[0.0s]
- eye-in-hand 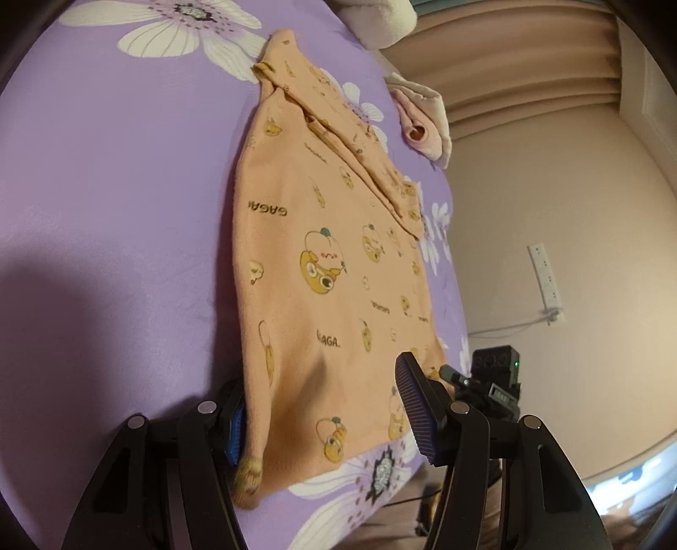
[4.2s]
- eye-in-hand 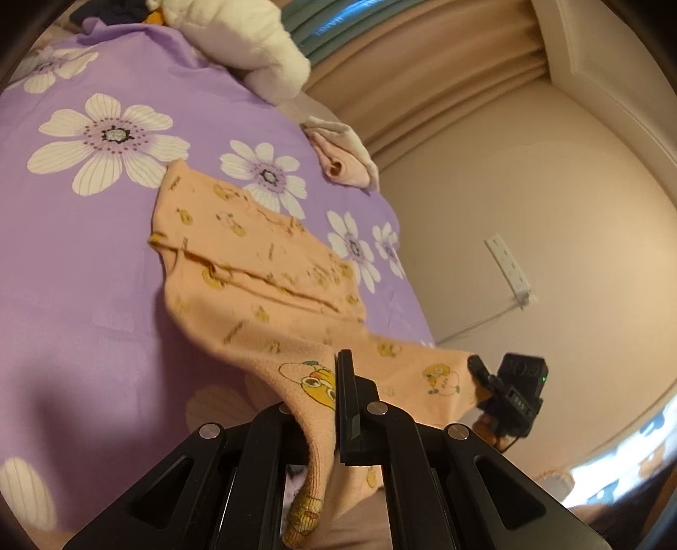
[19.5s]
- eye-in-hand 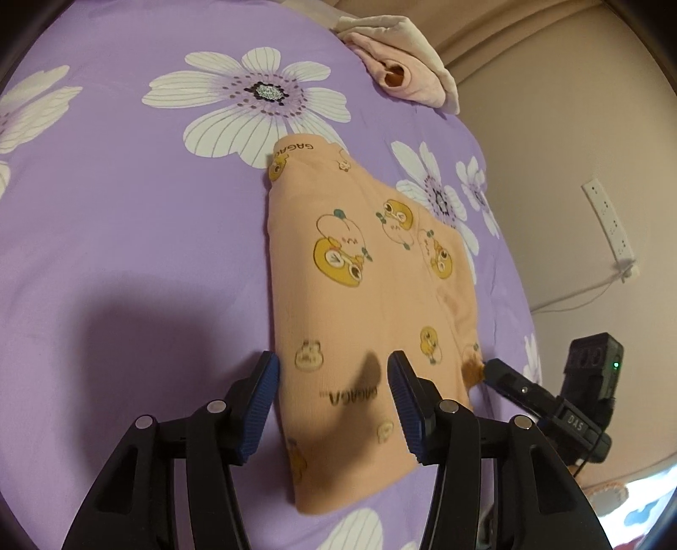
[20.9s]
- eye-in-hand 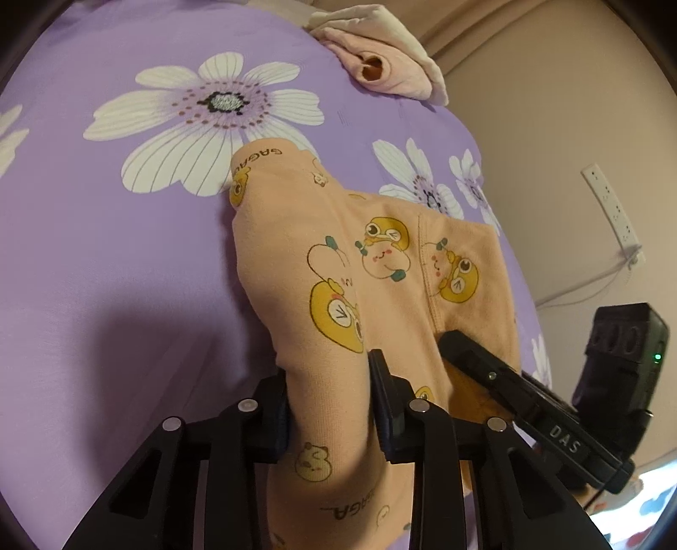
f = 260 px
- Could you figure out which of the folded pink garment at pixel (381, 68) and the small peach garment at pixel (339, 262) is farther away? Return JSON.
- {"answer": "folded pink garment"}
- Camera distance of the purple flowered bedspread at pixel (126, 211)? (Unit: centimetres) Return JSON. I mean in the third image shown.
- {"answer_cm": 10}
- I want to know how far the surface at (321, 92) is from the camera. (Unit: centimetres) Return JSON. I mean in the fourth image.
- {"answer_cm": 27}
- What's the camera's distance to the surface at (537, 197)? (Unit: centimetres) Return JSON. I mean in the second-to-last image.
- {"answer_cm": 80}
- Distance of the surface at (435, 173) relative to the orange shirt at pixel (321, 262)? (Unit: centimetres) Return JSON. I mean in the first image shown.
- {"answer_cm": 80}
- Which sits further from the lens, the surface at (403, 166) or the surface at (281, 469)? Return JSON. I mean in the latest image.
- {"answer": "surface at (403, 166)"}
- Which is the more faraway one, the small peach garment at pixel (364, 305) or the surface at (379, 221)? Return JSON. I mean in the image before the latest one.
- {"answer": "surface at (379, 221)"}
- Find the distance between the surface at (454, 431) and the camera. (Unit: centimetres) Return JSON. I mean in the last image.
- {"answer_cm": 6}
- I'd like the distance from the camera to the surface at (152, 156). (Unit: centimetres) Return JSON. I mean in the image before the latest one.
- {"answer_cm": 12}
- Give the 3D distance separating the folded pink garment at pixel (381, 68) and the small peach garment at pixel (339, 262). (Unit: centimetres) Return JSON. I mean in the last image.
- {"answer_cm": 38}
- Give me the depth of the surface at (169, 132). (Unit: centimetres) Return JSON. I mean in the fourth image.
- {"answer_cm": 14}
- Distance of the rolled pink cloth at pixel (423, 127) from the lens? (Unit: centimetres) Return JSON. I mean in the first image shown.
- {"answer_cm": 55}
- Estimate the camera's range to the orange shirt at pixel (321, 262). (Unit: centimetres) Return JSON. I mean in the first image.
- {"answer_cm": 17}
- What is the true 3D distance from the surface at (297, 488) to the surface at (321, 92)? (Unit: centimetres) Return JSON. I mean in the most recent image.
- {"answer_cm": 39}
